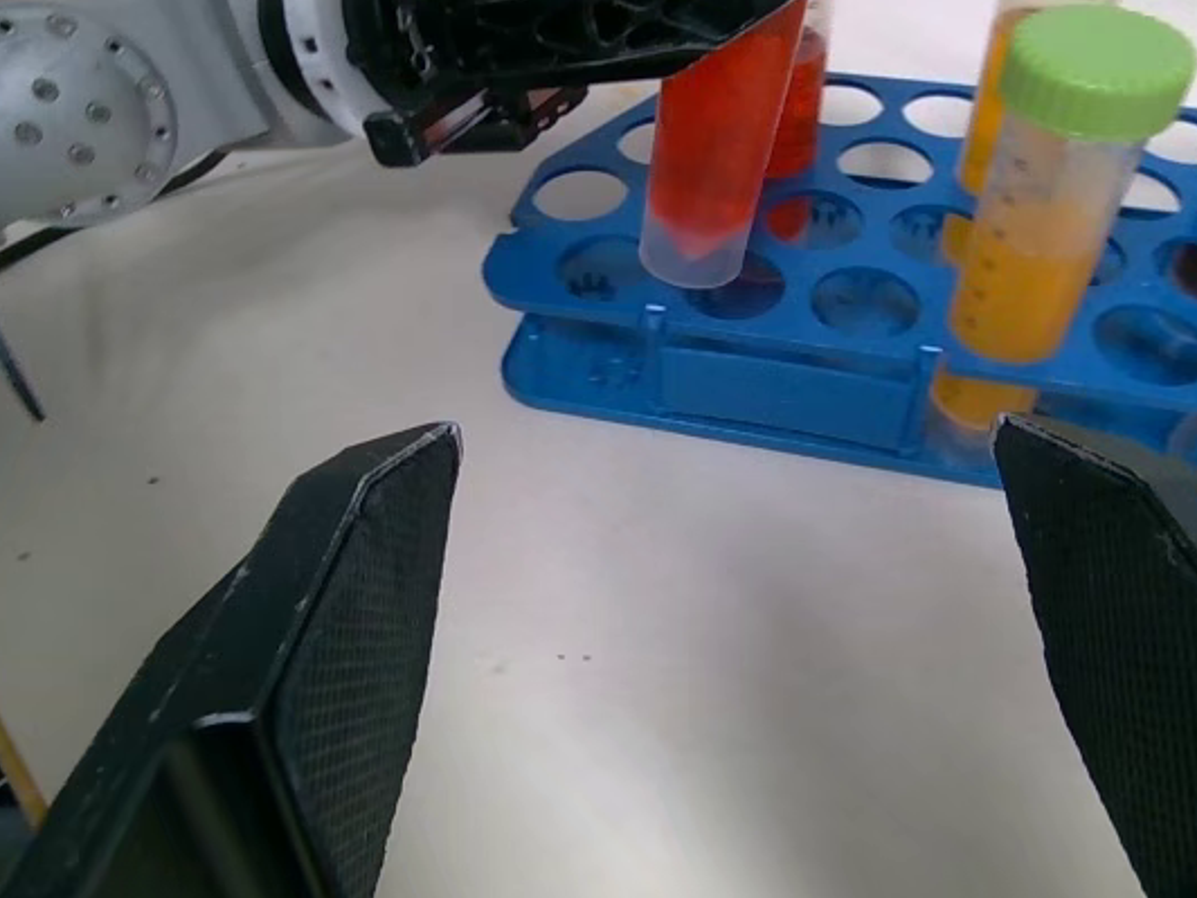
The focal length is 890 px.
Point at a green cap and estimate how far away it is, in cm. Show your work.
Location: (1101, 73)
Endpoints: (1011, 48), (1181, 98)
Size in pixels = sqrt((1181 - 1011)^2 + (98 - 48)^2) = 177 px
True size: about 3.1 cm
Depth = focal length * true size / size in pixels = 890 * 3.1 / 177 = 15.6 cm
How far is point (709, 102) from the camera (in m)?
0.187
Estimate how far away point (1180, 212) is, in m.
0.244
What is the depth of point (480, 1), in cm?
18.2
